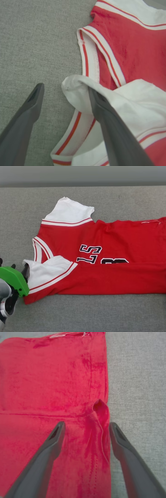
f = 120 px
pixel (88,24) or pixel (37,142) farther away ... pixel (88,24)
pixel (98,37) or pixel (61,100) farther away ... pixel (98,37)
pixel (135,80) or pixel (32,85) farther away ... pixel (135,80)
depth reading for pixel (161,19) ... 252 mm
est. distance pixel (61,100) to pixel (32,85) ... 36 mm
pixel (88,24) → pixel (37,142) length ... 169 mm
